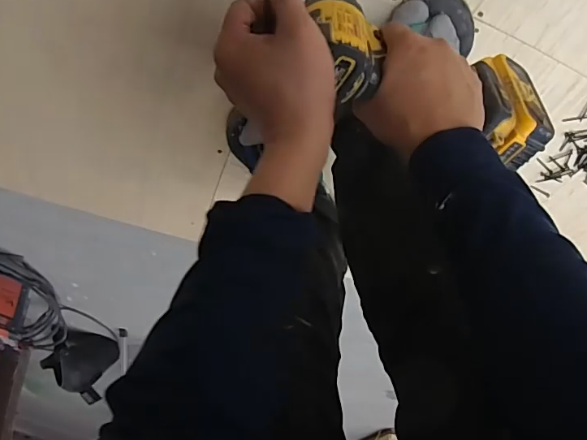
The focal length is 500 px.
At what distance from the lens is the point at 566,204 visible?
0.837 metres

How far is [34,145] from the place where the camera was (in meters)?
0.812

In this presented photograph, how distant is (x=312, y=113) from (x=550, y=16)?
0.428 meters

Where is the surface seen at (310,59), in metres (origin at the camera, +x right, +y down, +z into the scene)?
(0.010, -0.105, 0.317)

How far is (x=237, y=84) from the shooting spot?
0.339 meters

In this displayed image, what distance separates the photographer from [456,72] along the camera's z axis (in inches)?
14.18

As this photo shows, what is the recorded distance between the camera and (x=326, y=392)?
468mm

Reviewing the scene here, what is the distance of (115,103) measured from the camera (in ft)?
2.438

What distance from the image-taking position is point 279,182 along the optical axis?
1.063ft

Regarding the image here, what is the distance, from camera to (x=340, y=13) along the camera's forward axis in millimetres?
365

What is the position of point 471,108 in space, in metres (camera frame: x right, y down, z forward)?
(0.138, -0.088, 0.368)

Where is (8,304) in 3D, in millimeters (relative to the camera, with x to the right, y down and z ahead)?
(-853, 249, 1303)

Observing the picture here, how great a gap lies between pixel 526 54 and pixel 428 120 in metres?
0.356

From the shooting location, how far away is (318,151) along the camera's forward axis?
328mm
